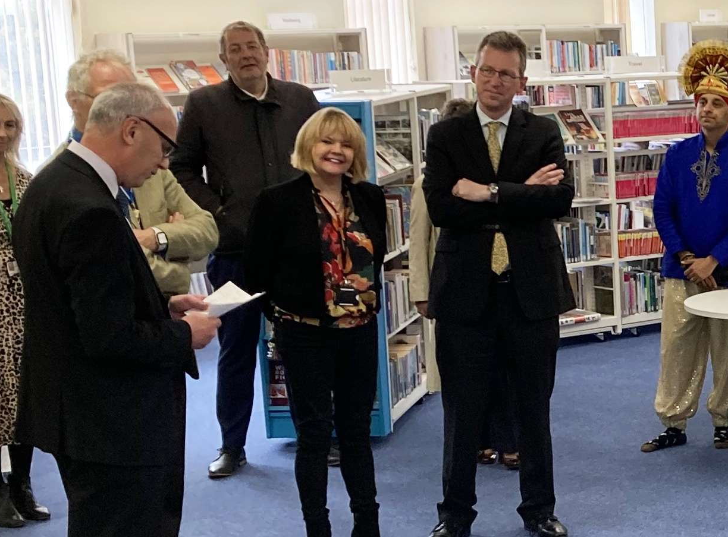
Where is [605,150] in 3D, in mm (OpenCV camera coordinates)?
(1589, -778, 7504)

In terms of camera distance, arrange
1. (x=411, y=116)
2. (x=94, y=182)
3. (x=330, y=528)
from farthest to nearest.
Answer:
(x=411, y=116) > (x=330, y=528) > (x=94, y=182)

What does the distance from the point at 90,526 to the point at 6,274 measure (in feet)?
6.52

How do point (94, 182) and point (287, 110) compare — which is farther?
point (287, 110)

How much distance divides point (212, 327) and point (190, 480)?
2540mm

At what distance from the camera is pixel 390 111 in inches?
238

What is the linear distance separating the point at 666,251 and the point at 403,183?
1.84 m

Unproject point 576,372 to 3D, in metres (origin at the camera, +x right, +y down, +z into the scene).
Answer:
(1.24, 0.61, 6.66)

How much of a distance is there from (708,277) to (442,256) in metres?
1.54

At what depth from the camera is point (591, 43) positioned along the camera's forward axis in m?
12.2

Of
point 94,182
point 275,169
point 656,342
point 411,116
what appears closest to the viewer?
point 94,182

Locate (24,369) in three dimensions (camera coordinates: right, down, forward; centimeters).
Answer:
(-75, 23, 251)

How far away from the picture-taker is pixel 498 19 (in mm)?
11484

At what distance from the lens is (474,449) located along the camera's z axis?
12.9 feet

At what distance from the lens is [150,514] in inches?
102

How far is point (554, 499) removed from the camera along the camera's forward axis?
4.03 meters

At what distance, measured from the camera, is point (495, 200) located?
12.3 feet

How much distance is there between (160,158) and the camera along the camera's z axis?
256 centimetres

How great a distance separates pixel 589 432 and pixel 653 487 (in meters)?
0.86

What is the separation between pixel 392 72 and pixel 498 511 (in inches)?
263

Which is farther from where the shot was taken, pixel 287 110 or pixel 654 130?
pixel 654 130

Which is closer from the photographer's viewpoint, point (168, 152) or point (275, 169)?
point (168, 152)

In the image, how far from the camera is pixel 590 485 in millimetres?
4633
